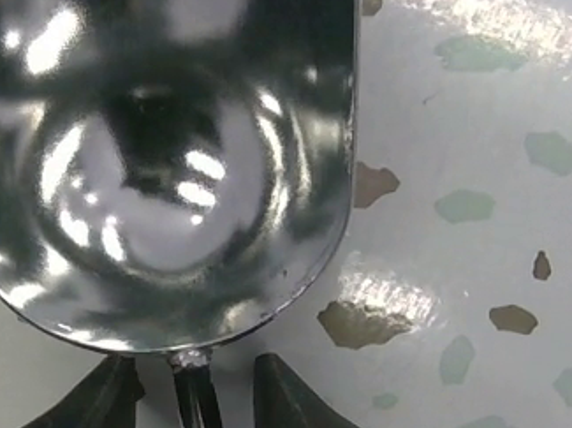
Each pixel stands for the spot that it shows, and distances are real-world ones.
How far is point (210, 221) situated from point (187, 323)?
18 mm

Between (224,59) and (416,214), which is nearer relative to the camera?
(224,59)

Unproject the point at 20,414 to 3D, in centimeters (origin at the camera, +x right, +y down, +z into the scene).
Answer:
(-6.1, 4.6, 14.9)

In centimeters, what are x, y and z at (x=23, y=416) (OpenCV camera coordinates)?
(-6.0, 4.6, 14.9)

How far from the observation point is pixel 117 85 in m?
0.11

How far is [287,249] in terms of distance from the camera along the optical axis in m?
0.12

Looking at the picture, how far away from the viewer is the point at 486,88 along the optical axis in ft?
0.45

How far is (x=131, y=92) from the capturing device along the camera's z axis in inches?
4.41

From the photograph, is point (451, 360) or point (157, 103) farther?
point (451, 360)

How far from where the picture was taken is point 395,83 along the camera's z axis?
13.7cm

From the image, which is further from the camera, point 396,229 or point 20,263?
point 396,229

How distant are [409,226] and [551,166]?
0.095 feet

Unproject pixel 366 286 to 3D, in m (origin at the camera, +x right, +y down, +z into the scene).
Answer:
(0.016, 0.015, 0.147)

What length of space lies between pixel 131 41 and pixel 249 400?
8.2 cm

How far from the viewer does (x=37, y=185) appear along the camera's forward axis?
0.11 m

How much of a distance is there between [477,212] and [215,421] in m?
0.07

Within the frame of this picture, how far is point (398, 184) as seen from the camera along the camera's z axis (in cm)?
14.2

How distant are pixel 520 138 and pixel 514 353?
0.05m

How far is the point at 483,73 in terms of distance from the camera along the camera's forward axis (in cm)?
13.7

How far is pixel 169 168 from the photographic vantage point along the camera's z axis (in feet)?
0.38

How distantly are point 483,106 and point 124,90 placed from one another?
0.07m
